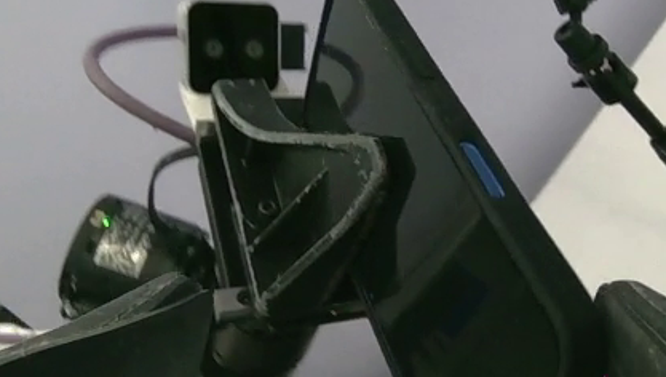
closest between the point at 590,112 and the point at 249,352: point at 249,352
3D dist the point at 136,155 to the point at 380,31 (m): 0.63
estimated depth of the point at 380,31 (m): 0.19
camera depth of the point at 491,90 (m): 0.84
